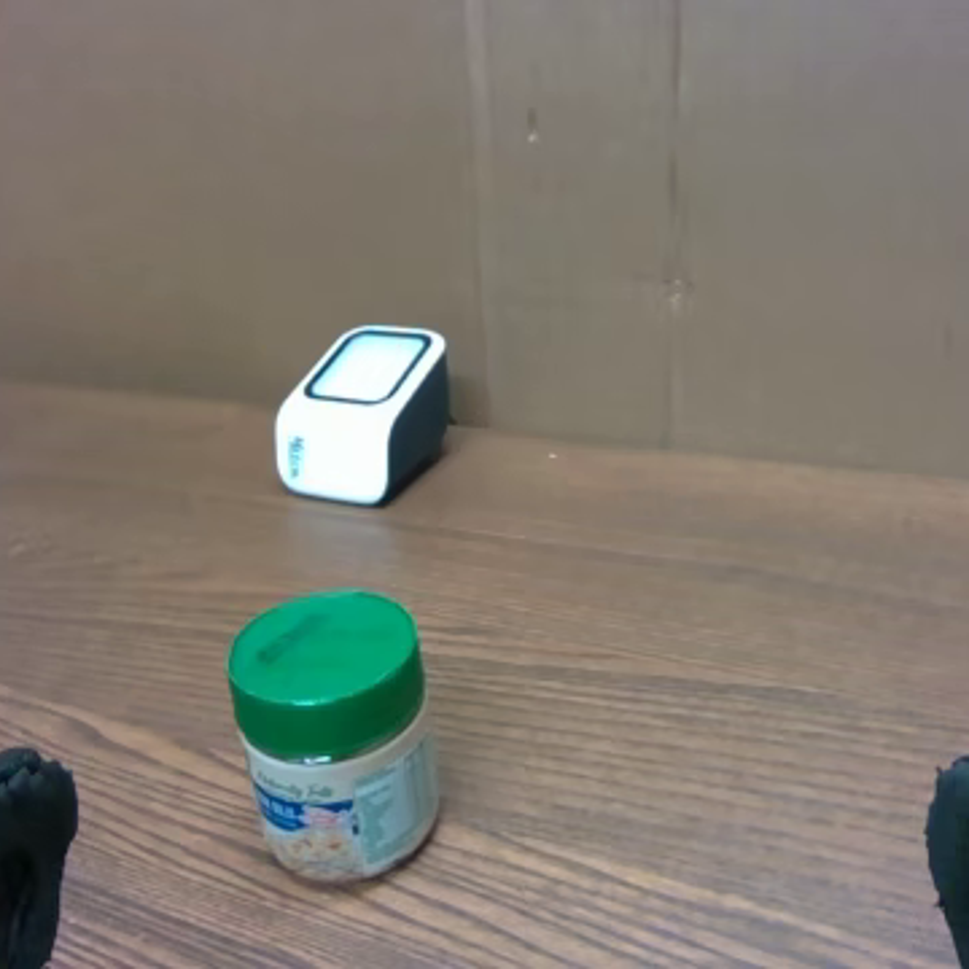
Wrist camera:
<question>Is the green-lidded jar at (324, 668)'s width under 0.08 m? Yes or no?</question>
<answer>Yes</answer>
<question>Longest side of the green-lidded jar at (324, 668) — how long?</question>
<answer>Maybe 0.100 m.</answer>
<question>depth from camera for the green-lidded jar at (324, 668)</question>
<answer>I'd say 0.289 m.</answer>
